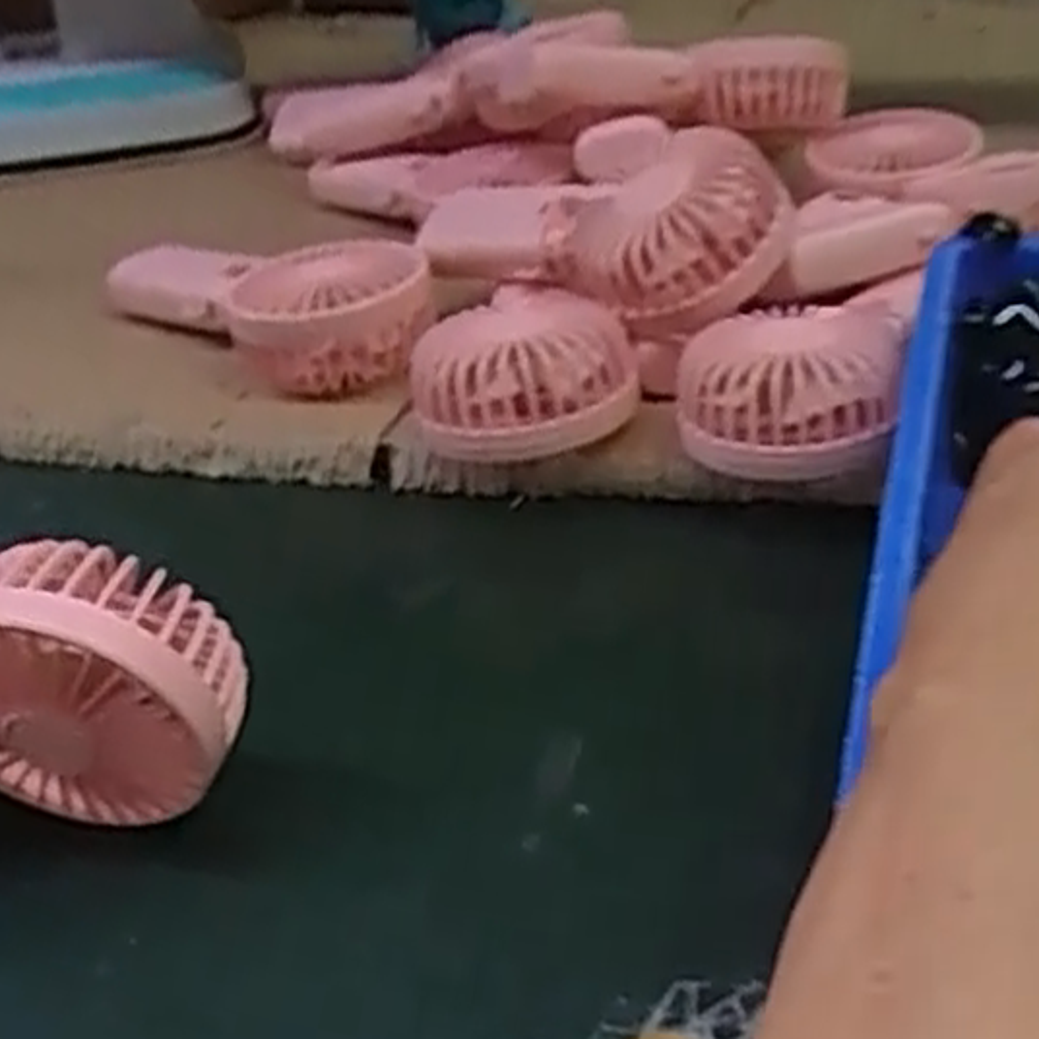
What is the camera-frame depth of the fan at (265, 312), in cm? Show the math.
Opposite edges: (114, 308), (434, 298)
Physical size across the line of sight: about 15.2 cm
Apparent size = sqrt((434 - 114)^2 + (308 - 298)^2) = 320 px
Focal length: about 1490 px
Distance from the camera = focal length * physical size / apparent size = 1490 * 15.2 / 320 = 70.8 cm
